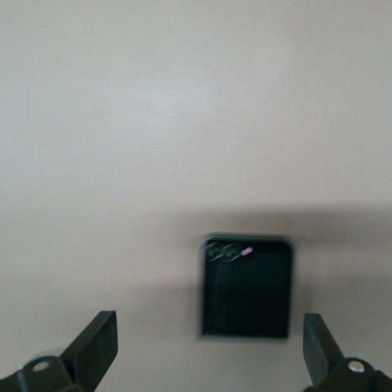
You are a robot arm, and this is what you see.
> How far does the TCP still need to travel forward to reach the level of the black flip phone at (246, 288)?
9.0 cm more.
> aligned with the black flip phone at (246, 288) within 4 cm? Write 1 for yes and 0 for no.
1
